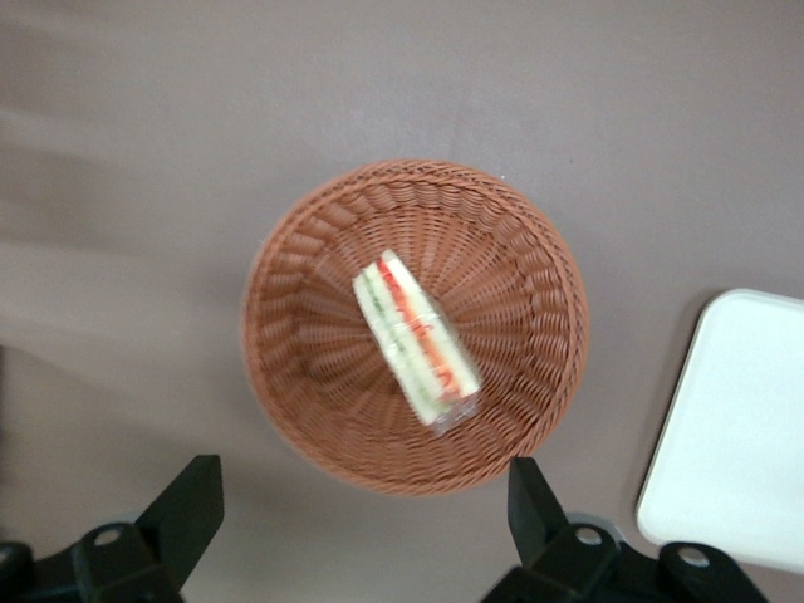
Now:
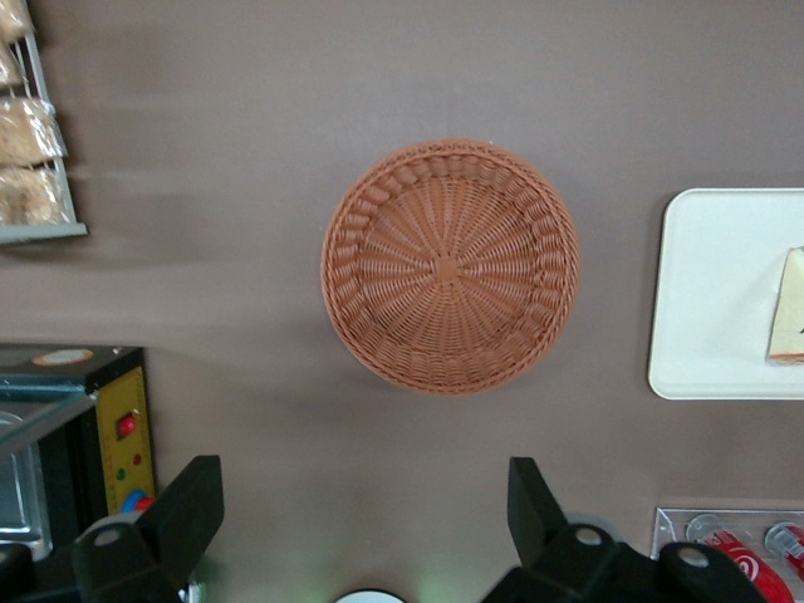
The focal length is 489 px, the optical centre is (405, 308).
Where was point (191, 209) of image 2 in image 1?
[95, 180]
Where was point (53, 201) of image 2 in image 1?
out of view
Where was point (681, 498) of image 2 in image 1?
out of view
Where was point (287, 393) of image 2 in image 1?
[179, 440]
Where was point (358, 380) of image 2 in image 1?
[274, 441]
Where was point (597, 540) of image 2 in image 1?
on the gripper
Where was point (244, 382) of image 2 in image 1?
[126, 415]
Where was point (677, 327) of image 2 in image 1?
[686, 455]
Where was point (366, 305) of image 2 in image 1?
[298, 354]
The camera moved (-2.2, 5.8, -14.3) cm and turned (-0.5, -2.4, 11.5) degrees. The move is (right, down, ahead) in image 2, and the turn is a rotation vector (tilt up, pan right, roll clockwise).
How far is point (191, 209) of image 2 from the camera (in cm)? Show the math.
Same point in image 1: (95, 180)
Lens distortion: small
With the camera's turn undone = (95, 180) rotated by (0.5, 2.4, -11.5) degrees = (103, 240)
Disparity in x = 103 − 191 = -88 px
Pixels from centre = 103 − 405 = -302 px
Depth = (focal length × move right − pixels from centre × move ahead) / disparity = (489 × (-2.2) − (-302) × (-14.3)) / (-88) = (-1075.8 − 4318.6) / (-88) = -5394.4 / (-88) = 61.3 cm
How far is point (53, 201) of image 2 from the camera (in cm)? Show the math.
Same point in image 1: out of view, so can't triangulate
Estimated depth ≈ 57.1 cm
